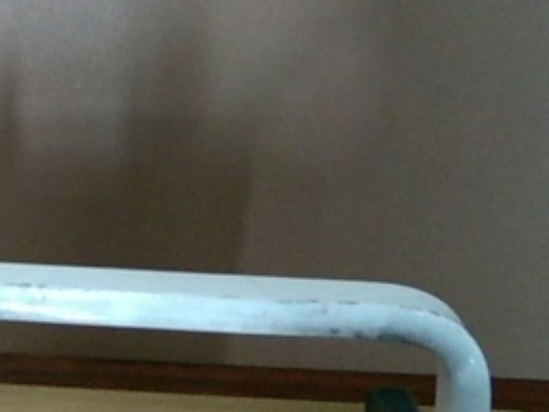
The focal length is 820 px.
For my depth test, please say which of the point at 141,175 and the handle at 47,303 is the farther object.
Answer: The point at 141,175 is the more distant one.
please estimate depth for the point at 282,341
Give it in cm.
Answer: It's roughly 31.7 centimeters from the lens.
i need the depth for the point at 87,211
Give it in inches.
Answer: Roughly 11.7 inches from the viewpoint.
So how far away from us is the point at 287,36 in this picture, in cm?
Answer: Estimated at 27.9 centimeters.
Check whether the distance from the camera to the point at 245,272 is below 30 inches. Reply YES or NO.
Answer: YES
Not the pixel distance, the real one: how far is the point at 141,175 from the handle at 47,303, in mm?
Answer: Approximately 136 millimeters.
